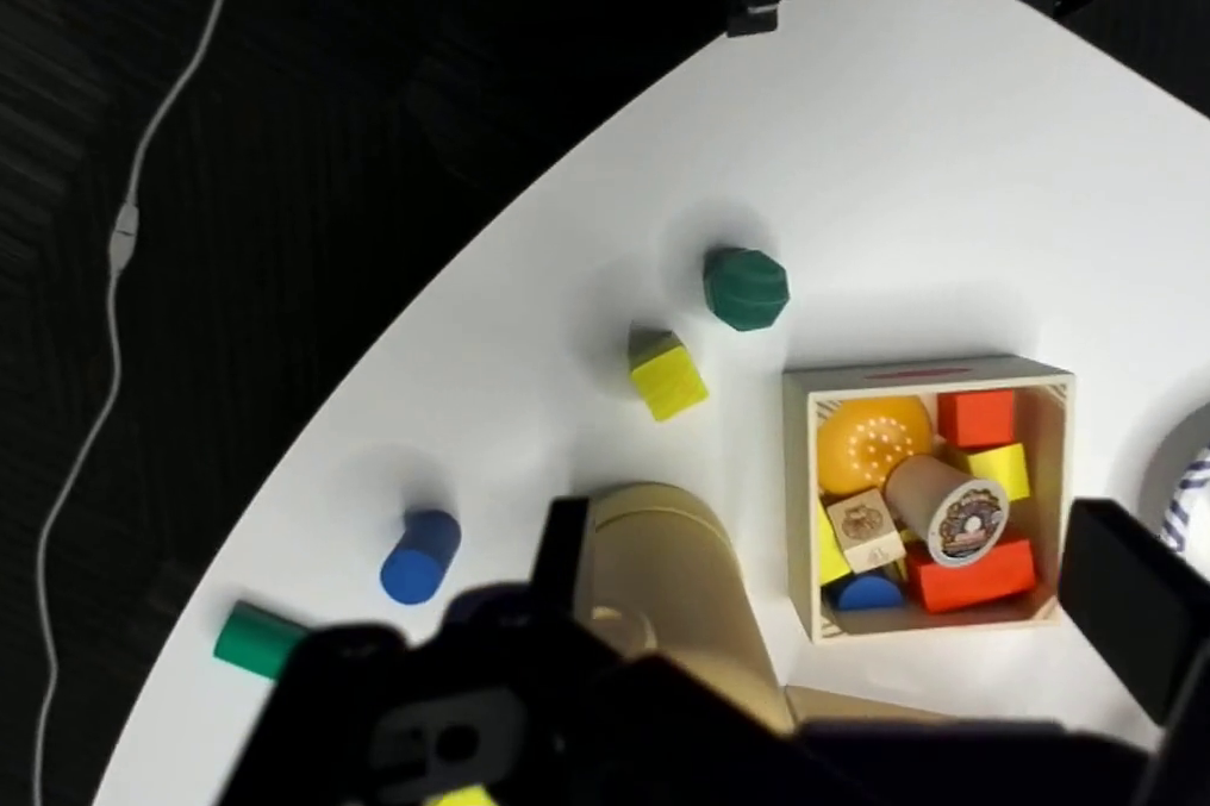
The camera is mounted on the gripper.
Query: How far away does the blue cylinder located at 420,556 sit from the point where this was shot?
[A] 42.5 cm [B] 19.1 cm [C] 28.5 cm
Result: A
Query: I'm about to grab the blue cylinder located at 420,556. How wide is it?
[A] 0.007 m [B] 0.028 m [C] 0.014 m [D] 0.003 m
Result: B
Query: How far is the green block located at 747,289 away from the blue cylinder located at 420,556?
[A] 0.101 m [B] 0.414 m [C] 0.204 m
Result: C
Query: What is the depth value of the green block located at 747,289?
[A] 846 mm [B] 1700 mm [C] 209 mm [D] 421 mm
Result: D
